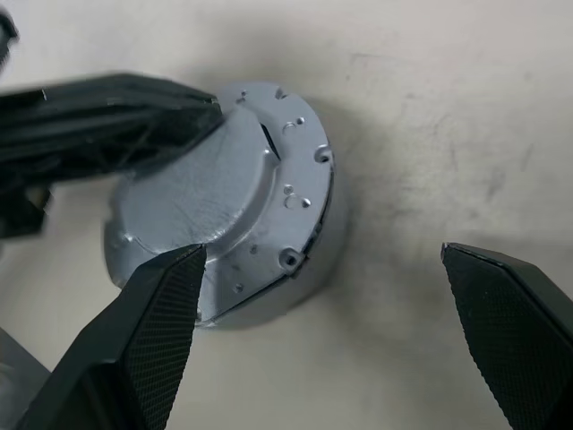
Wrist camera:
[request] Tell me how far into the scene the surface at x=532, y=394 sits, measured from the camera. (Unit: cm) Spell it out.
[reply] six centimetres
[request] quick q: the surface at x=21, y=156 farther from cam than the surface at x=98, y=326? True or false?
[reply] true
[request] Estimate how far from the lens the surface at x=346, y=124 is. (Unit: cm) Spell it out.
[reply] sixteen centimetres
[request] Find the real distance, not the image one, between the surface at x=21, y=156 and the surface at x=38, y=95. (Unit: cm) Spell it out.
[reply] two centimetres
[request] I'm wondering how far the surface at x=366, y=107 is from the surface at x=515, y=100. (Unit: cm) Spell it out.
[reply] six centimetres
